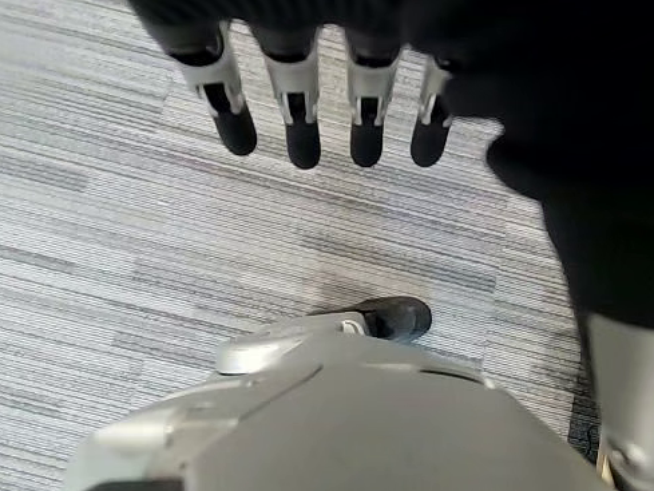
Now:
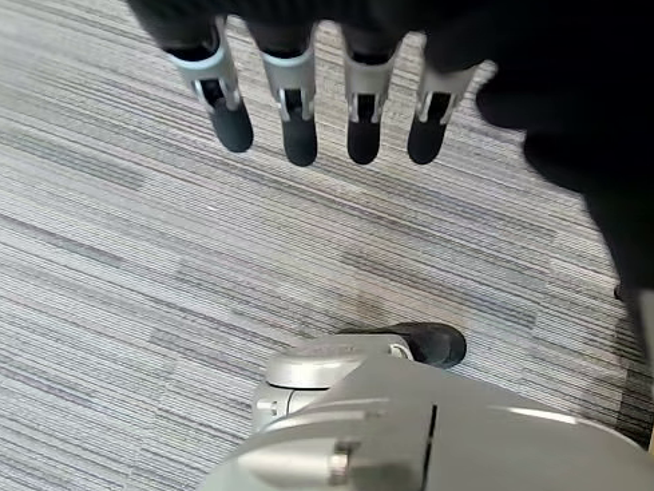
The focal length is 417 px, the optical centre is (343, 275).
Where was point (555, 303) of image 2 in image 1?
[513, 265]
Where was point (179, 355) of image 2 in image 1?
[146, 355]
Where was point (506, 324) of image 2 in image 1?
[467, 290]
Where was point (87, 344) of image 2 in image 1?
[48, 354]
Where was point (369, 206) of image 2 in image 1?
[325, 187]
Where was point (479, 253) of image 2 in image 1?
[437, 224]
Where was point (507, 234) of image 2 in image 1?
[462, 203]
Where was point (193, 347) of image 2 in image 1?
[158, 346]
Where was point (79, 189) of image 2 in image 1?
[20, 195]
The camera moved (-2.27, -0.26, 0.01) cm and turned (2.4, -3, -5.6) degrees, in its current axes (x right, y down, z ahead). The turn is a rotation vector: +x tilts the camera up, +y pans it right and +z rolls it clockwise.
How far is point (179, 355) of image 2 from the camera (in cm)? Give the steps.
In image 1: (146, 355)
Lens distortion: small
With the camera's turn undone = (146, 355) rotated by (-2.4, 3, 5.6) degrees = (163, 353)
Shift in x = 163 − 179 = -16 px
Pixels from centre = 163 − 343 = -180 px
Depth = (focal length × move right − pixels from centre × move ahead) / shift = (417 × (-2.27) − (-180) × 0.01) / (-16) = (-946.59 − (-1.8)) / (-16) = -944.79 / (-16) = 59.0 cm
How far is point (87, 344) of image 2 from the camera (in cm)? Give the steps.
In image 1: (48, 354)
Lens distortion: small
With the camera's turn undone = (48, 354) rotated by (-2.4, 3, 5.6) degrees = (71, 342)
Shift in x = 71 − 87 = -16 px
Pixels from centre = 71 − 343 = -272 px
Depth = (focal length × move right − pixels from centre × move ahead) / shift = (417 × (-2.27) − (-272) × 0.01) / (-16) = (-946.59 − (-2.72)) / (-16) = -943.87 / (-16) = 59.0 cm
